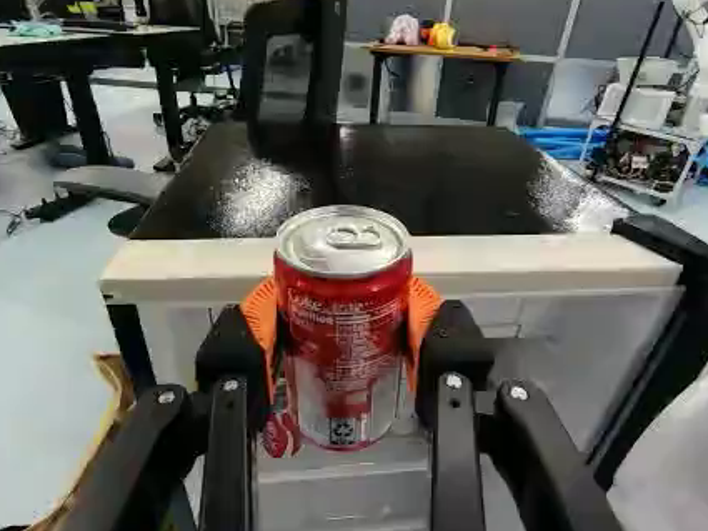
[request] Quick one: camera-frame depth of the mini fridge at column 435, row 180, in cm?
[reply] Approximately 44 centimeters.
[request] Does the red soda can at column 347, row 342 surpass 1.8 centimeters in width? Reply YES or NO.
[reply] YES.
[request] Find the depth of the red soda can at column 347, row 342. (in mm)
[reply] Estimated at 155 millimeters.
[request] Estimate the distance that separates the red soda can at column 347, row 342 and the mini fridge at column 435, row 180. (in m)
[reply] Roughly 0.32 meters in a straight line.
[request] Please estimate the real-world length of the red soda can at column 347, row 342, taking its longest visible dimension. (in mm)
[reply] I'd put the red soda can at column 347, row 342 at 111 millimeters.
